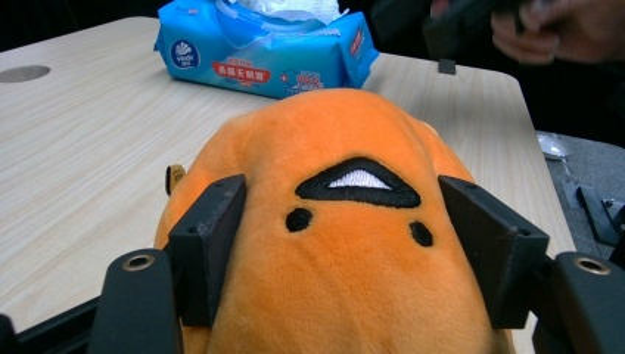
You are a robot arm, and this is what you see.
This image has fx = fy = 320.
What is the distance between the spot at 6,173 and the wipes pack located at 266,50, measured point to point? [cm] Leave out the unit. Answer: 21
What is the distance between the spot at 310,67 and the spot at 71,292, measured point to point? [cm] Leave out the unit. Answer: 23
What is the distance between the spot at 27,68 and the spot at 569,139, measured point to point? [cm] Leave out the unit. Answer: 194
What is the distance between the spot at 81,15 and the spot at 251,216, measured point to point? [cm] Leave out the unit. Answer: 160
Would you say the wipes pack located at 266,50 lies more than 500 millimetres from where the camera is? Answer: No
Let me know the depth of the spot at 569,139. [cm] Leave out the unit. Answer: 152
